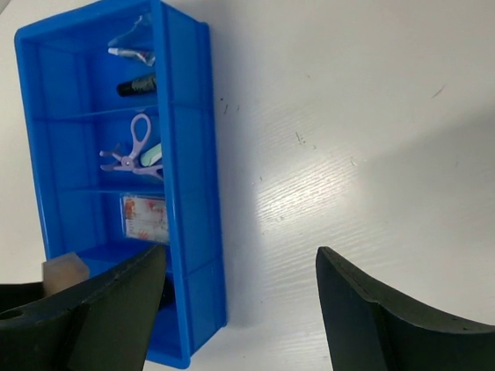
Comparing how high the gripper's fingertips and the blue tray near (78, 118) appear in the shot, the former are lower.
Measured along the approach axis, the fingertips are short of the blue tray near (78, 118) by 27 cm.
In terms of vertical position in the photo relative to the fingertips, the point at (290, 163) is further up.
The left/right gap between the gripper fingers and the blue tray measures 21 cm left.
